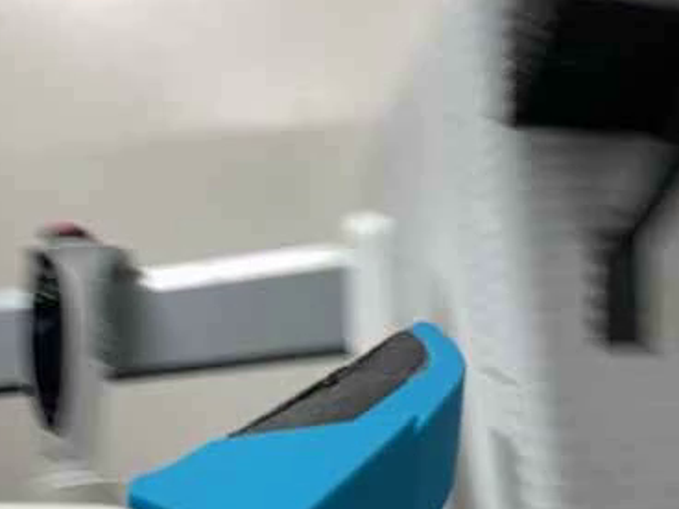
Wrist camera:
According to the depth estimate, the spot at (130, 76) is 1.144 metres from the camera.
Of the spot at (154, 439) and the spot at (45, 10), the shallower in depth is the spot at (154, 439).
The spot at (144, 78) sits 1.138 metres from the camera.
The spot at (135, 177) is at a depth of 1.117 metres.
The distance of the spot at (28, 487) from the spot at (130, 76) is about 0.575 metres.
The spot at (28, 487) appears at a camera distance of 1.079 metres.
